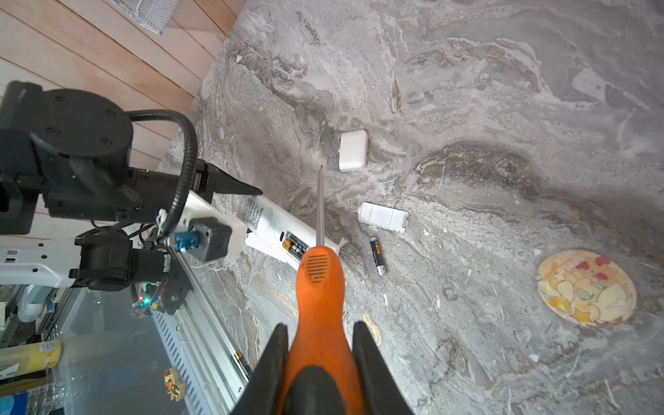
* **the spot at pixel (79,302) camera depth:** 0.67 metres.
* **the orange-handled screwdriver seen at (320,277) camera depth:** 0.09 metres.
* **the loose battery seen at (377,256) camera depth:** 0.28 metres.
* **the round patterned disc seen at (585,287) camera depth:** 0.19 metres.
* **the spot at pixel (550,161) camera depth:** 0.23 metres.
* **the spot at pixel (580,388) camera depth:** 0.19 metres.
